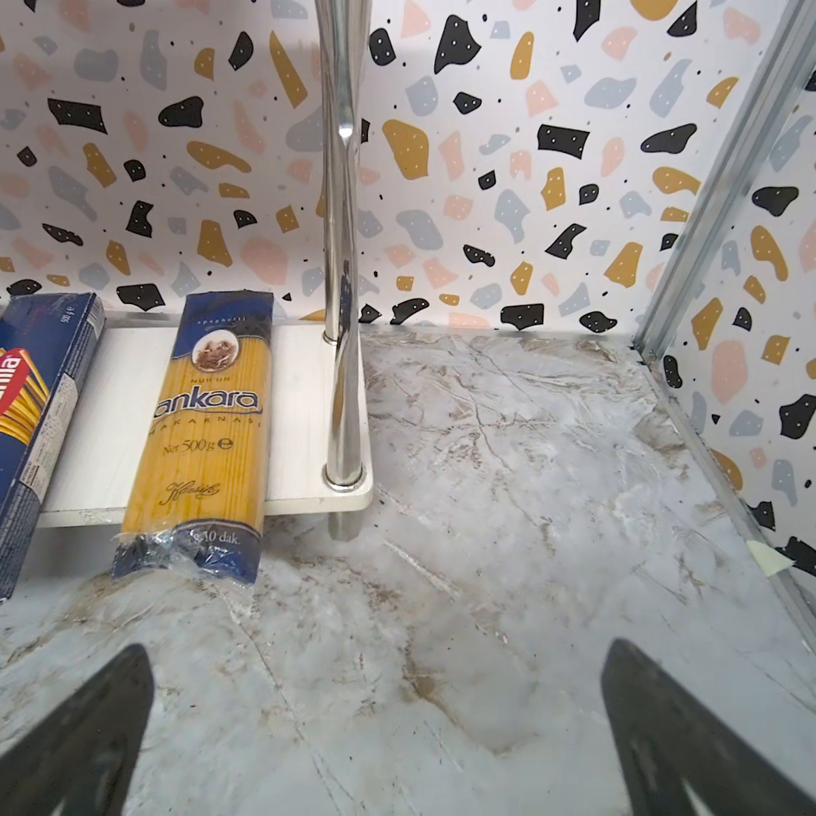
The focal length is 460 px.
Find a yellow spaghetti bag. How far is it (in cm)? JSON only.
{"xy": [195, 511], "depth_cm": 26.5}
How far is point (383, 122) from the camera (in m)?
0.469
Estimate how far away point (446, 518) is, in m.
0.378
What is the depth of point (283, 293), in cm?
59.1
